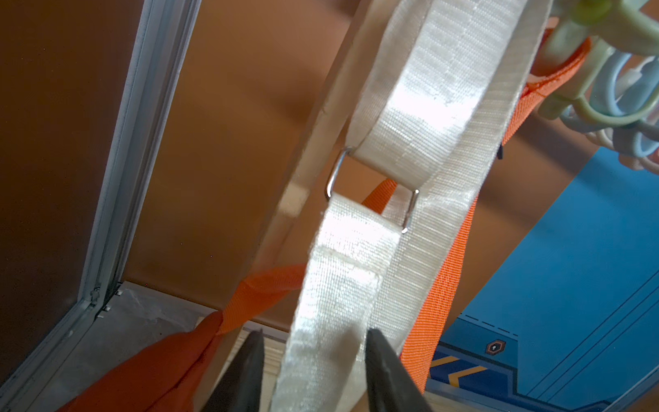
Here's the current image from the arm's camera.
Comparing the surface at column 445, row 64 and the surface at column 523, row 227, the smaller distance from the camera belongs to the surface at column 445, row 64.
The range from the camera to the surface at column 527, row 316 is 59.5 centimetres.
Out of the surface at column 273, row 408 and the surface at column 312, row 57, the one further from the camera is the surface at column 312, row 57.
In camera coordinates, the surface at column 6, row 271 has a depth of 23.9 centimetres.
From the surface at column 6, row 271 to the surface at column 527, row 316 it is 79.7 centimetres.
The depth at the surface at column 376, row 80 is 9.5 centimetres.
